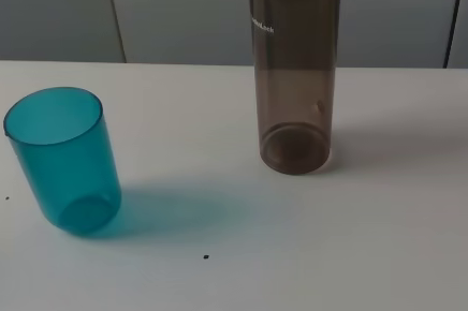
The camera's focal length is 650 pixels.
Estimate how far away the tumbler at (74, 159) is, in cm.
42.6
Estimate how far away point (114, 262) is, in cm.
46.0
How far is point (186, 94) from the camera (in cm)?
59.9
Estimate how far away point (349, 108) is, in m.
0.578
